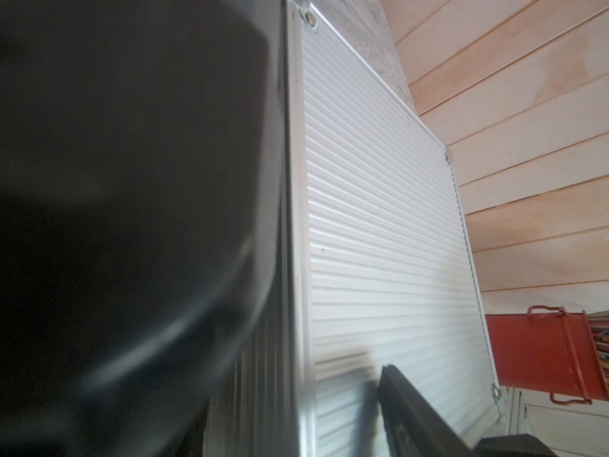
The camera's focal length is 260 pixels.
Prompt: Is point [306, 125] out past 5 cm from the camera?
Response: Yes.

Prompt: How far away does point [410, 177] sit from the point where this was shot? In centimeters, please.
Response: 16.1 cm.

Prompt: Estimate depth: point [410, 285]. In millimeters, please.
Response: 128 mm.

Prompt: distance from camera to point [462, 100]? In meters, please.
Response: 0.431 m.

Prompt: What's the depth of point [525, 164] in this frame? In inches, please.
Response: 16.0 in.

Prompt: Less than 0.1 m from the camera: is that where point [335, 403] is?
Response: Yes.

